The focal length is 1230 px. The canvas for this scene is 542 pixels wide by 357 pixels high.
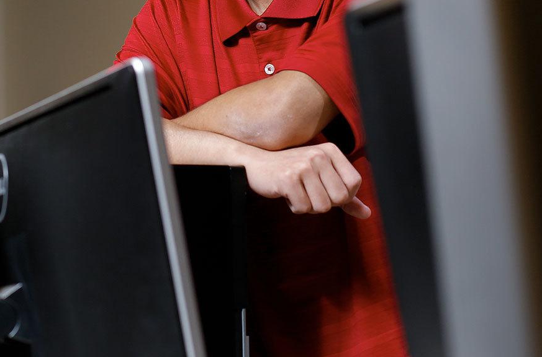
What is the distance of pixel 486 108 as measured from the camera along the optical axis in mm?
549

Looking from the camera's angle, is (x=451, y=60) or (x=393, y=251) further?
(x=393, y=251)

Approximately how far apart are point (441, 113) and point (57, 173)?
18.6 inches

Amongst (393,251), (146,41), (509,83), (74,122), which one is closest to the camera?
(509,83)

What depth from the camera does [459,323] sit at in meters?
0.58

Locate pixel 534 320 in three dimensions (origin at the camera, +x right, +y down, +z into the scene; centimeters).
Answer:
(11, 6, 56)

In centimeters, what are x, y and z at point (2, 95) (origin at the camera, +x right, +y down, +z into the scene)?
(-125, -39, 564)

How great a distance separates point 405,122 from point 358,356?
2.28ft

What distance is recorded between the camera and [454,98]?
56 centimetres

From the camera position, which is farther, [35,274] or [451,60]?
[35,274]

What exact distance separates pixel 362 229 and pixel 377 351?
0.13 metres

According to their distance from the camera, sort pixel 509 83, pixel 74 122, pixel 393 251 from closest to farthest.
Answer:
pixel 509 83 < pixel 393 251 < pixel 74 122

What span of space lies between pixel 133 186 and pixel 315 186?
32cm

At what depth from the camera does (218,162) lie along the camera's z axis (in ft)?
4.09

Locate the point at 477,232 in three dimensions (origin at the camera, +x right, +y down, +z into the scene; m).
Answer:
(0.09, 0.02, 0.57)

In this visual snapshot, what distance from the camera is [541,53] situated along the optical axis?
0.55 m

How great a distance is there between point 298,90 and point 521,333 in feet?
2.49

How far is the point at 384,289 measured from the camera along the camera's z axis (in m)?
1.31

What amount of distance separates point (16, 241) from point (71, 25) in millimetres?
3913

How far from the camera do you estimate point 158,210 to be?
2.81 feet

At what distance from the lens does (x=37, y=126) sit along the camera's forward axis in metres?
1.01

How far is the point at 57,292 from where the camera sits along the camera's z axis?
3.24ft
